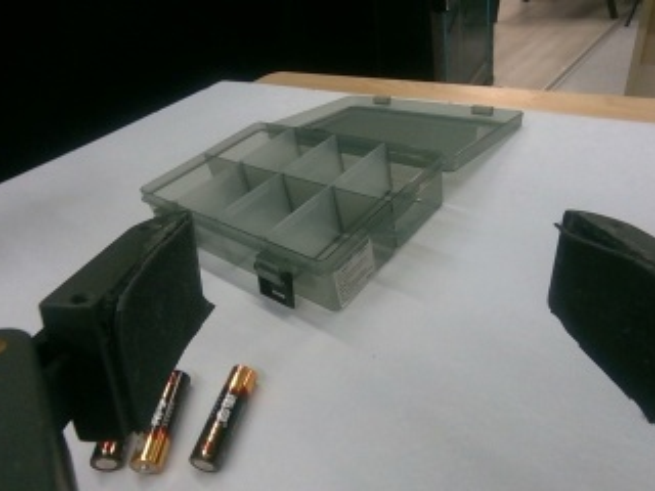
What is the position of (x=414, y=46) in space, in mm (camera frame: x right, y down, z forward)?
(329, -753, 1661)

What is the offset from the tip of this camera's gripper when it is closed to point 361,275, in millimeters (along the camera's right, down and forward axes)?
(8, 11, 154)

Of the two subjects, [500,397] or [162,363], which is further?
[500,397]

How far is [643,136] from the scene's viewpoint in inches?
13.43

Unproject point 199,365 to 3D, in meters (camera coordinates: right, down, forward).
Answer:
(-0.071, 0.067, 0.252)

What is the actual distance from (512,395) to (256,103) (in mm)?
513

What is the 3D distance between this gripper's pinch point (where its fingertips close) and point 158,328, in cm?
5.4

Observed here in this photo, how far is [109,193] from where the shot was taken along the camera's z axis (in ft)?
1.505

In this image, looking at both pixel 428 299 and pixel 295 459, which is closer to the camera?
pixel 295 459

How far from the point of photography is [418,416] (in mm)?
200

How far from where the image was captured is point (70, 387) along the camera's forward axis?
0.226ft

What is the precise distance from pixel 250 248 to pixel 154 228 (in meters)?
0.190

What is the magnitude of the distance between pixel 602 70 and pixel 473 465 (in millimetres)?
2529

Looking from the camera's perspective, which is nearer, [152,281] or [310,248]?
[152,281]

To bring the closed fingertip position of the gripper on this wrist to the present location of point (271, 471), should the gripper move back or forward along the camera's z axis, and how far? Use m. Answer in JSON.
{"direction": "forward", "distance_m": 0.083}

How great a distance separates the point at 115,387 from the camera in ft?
0.230

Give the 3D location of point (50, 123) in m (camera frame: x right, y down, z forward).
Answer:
(-0.437, -0.192, 0.713)

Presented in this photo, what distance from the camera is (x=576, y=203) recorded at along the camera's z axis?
0.295 meters

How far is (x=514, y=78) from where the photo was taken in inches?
89.50

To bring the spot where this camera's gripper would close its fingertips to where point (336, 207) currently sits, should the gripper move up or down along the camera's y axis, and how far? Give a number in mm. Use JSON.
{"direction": "up", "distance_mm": 32}

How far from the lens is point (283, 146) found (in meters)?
0.384

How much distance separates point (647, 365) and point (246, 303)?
23.6cm

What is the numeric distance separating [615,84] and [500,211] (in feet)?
7.077

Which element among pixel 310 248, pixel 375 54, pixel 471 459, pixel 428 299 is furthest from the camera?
pixel 375 54

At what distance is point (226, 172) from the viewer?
346mm

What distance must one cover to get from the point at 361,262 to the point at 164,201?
0.512ft

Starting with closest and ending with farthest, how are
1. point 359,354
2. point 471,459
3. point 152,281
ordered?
1. point 152,281
2. point 471,459
3. point 359,354
